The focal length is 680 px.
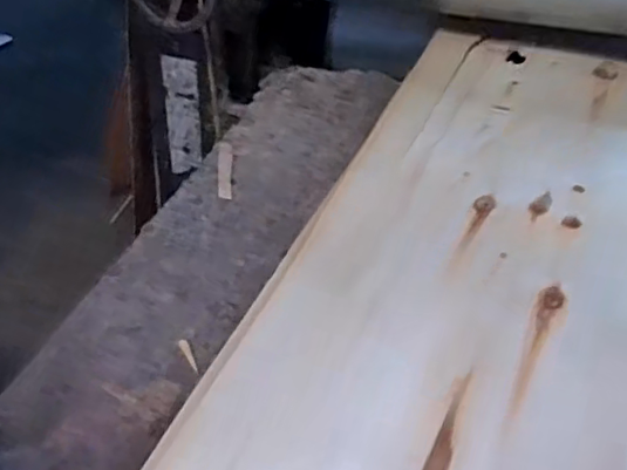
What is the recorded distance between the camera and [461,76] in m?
1.201

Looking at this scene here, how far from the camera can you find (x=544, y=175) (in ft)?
3.191

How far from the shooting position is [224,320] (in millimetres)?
851

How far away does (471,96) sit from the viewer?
115.1cm

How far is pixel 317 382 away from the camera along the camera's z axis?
2.066 feet

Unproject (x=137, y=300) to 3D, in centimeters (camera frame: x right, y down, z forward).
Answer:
(-22.9, 8.6, 86.0)

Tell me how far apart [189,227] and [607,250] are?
0.542 meters

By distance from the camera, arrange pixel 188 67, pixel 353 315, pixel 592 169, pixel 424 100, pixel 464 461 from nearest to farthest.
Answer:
1. pixel 464 461
2. pixel 353 315
3. pixel 592 169
4. pixel 424 100
5. pixel 188 67

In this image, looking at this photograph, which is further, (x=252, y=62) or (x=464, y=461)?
(x=252, y=62)

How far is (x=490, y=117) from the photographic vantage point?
1.084m

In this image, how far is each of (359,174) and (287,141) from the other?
0.853 feet

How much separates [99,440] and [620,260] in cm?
61.7

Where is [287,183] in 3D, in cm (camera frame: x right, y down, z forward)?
(-4.5, -7.7, 107.8)

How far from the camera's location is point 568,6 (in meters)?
1.204

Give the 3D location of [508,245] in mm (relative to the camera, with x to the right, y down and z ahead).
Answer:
(224, 16, 838)

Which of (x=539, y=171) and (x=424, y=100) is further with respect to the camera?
(x=424, y=100)

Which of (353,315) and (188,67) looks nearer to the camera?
(353,315)

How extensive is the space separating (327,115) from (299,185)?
216 mm

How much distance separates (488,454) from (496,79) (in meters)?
0.795

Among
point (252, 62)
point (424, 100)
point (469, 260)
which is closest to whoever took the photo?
point (469, 260)

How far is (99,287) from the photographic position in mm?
870

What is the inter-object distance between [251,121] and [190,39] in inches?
7.09

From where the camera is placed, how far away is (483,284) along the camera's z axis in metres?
0.765
